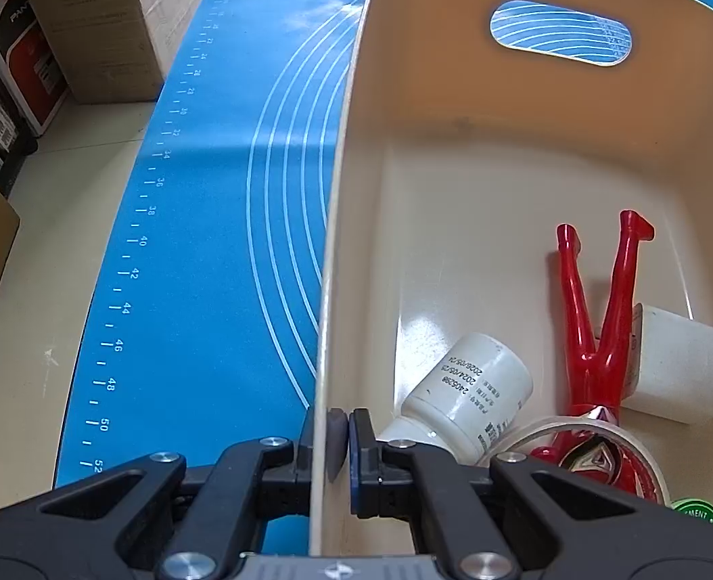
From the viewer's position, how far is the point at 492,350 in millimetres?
179

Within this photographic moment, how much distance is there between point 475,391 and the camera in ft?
0.560

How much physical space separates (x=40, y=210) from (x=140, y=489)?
3.077 ft

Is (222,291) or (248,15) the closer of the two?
(222,291)

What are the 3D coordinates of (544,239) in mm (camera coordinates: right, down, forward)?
(97, -27, 249)

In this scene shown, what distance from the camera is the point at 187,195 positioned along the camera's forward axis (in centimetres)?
26.0

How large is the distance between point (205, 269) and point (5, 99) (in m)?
0.883

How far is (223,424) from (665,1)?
0.299 metres

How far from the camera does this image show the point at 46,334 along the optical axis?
2.271 feet

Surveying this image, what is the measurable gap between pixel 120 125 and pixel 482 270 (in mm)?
910

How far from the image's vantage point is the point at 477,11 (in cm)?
21.9

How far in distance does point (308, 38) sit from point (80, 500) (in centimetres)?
33.6

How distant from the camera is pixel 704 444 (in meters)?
0.194

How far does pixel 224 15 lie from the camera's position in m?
0.345

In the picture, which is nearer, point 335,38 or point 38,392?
point 335,38

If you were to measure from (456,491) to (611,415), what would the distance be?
0.463 feet

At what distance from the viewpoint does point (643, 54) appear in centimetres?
22.1

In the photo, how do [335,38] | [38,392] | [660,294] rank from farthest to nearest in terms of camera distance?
[38,392]
[335,38]
[660,294]

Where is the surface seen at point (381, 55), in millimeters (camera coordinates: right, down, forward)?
(11, -99, 198)

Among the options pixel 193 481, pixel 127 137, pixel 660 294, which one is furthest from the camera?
pixel 127 137

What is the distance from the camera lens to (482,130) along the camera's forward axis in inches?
10.82

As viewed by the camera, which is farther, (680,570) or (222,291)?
(222,291)

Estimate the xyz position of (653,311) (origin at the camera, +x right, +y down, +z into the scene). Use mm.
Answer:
(135, 9, 201)
